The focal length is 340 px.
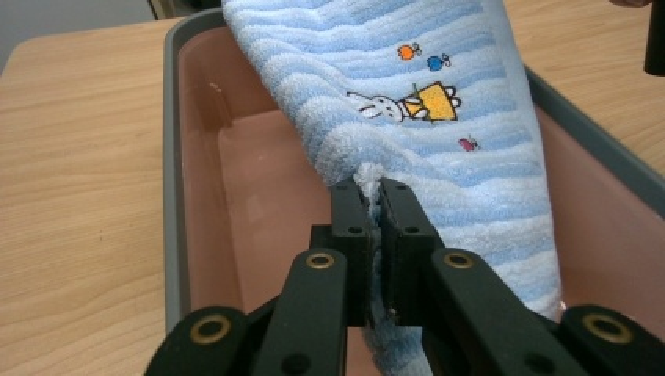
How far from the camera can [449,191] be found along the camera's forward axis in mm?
153

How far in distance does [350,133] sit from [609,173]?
124 mm

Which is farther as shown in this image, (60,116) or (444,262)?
(60,116)

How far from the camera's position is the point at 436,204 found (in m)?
0.145

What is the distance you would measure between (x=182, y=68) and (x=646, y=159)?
35.4cm

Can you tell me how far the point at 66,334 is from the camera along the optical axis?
0.185m

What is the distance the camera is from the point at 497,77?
0.597 ft

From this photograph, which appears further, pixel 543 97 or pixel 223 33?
pixel 223 33

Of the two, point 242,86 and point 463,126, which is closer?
point 463,126

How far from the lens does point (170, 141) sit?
15.1 cm

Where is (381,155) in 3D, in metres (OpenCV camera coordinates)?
(0.018, -0.012, 0.129)

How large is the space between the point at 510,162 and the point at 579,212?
4.5 cm

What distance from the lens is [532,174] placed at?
0.165 m

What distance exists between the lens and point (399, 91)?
0.184m

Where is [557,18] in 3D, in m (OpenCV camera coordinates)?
(0.281, -0.213, 0.422)

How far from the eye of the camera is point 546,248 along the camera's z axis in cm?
14.6

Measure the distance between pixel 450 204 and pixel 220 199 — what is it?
149 millimetres

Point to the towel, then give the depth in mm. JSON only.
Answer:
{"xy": [438, 101], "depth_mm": 182}
